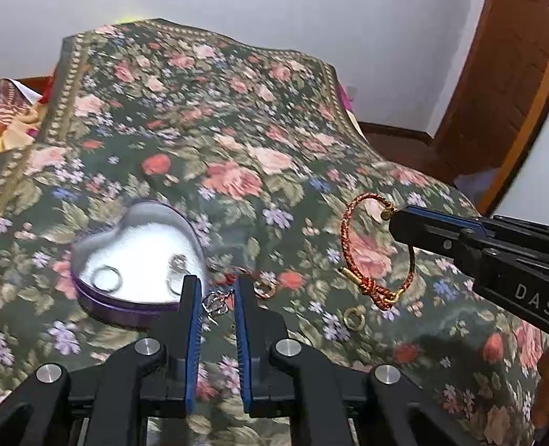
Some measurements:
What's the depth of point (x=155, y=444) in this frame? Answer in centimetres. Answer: approximately 14.1 centimetres
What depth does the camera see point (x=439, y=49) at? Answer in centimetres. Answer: approximately 173.0 centimetres
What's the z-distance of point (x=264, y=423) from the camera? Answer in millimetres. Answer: approximately 176 millimetres
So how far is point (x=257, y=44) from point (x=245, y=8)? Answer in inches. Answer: approximately 7.9 inches
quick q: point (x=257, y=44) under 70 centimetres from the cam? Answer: no
